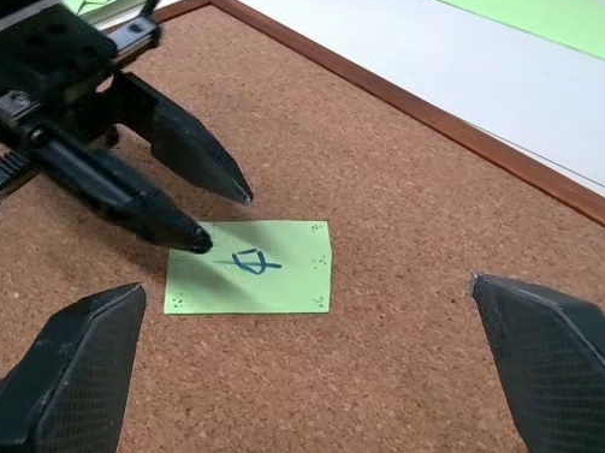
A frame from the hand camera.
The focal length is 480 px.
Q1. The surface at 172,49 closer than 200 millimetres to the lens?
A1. no

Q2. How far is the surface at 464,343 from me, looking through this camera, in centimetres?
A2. Its depth is about 19.8 centimetres.

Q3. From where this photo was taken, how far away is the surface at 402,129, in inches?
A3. Roughly 11.4 inches.

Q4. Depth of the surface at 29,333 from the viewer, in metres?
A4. Somewhere near 0.187 metres.

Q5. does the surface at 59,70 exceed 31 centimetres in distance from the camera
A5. no

